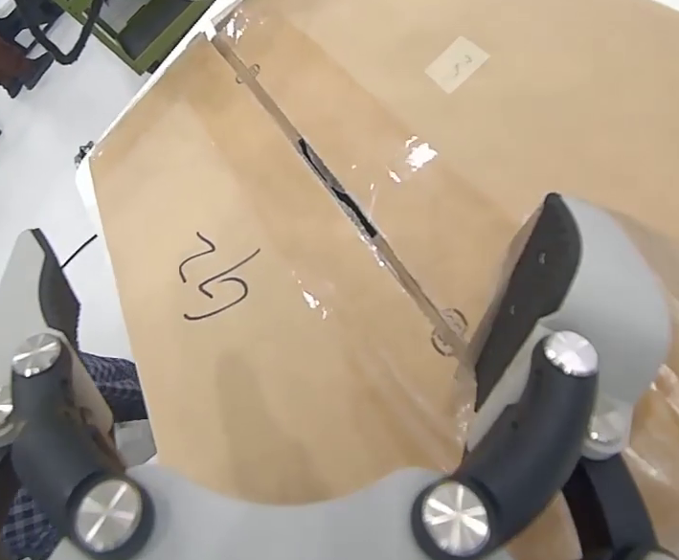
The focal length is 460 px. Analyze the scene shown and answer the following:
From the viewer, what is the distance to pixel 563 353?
2.95 inches

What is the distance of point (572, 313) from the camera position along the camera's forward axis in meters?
0.079

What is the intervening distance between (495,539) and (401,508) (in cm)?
1.2

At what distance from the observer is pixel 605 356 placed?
80 mm

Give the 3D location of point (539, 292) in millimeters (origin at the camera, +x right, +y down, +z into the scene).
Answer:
(36, 2, 87)

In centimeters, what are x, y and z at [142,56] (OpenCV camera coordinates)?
(-77.7, -85.4, 159.8)

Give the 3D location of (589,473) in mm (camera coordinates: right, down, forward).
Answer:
(41, 32, 82)

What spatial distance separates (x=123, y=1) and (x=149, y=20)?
0.161m

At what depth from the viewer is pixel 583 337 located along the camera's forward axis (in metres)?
0.079

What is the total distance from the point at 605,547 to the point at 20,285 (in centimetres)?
11.8

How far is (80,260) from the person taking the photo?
1507mm

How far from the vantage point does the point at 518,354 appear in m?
0.080

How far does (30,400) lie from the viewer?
2.93 inches

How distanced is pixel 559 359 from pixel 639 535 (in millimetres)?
30

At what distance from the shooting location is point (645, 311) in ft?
0.259

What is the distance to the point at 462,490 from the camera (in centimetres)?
6.3

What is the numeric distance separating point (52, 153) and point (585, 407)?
92.30 inches
